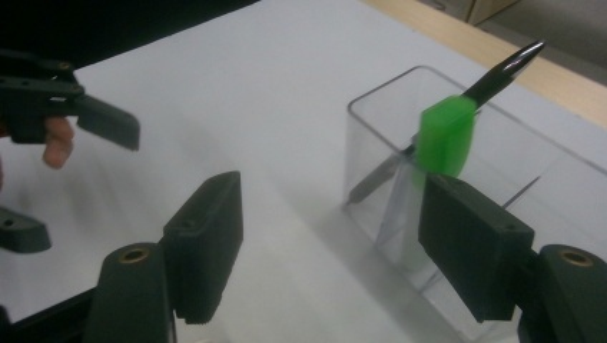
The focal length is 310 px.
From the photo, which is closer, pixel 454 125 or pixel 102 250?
pixel 454 125

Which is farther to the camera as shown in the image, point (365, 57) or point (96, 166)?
point (365, 57)

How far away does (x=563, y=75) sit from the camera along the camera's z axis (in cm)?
35.6

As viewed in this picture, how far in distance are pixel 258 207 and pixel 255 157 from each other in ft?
0.170

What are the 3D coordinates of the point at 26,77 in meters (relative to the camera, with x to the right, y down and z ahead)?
(-0.167, -0.057, 0.186)

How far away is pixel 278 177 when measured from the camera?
0.265 m

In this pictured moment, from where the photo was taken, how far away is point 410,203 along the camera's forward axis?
15.8 cm

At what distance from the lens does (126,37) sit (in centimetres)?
47.9

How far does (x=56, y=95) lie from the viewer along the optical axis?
0.180 meters

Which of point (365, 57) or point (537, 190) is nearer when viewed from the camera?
point (537, 190)

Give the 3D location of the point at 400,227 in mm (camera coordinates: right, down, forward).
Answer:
(56, 33, 179)

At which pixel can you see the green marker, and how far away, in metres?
(445,135), 0.131 metres

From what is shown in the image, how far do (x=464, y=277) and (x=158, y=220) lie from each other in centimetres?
22.9

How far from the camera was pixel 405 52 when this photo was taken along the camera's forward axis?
1.192ft

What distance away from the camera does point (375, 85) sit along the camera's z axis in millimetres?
330

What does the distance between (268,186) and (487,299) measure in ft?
0.667

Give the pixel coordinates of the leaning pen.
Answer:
[494,76]

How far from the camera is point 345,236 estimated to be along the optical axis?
0.230 meters

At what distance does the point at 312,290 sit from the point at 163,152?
186 mm
